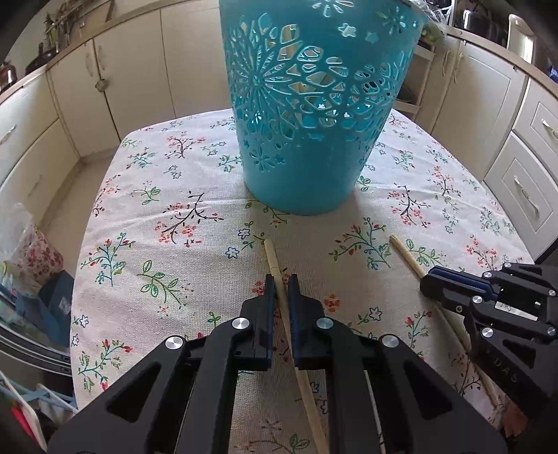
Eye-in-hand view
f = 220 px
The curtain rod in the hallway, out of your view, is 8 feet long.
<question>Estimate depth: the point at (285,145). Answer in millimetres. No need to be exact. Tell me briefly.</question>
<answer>Depth: 116 millimetres.</answer>
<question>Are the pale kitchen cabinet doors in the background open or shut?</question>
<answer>The cabinet doors that you can see are shut.</answer>
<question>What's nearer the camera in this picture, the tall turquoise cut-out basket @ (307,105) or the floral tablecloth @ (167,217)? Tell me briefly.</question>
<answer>The tall turquoise cut-out basket is nearer the lens.</answer>
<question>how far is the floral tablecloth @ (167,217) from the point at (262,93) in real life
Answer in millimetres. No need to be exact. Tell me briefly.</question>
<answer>It comes to 119 millimetres.</answer>
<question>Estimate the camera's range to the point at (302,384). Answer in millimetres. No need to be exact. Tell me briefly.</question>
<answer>It's 93 millimetres away.</answer>
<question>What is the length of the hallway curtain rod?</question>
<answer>8 feet</answer>
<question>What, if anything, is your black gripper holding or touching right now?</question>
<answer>It appears to be holding a thin, pale wooden stick between its fingers.</answer>
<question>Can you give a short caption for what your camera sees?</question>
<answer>Robot gripper at a kitchen table</answer>
